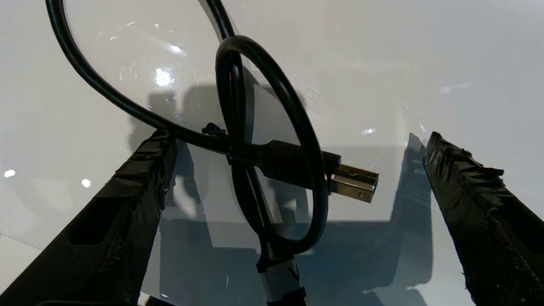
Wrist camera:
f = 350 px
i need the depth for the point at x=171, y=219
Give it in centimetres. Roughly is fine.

13 centimetres

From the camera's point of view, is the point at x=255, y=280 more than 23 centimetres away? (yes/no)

No

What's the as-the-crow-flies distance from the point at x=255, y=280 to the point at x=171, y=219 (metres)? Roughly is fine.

0.04 metres

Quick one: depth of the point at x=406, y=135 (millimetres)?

132 millimetres

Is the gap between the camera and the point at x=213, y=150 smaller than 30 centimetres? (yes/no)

Yes

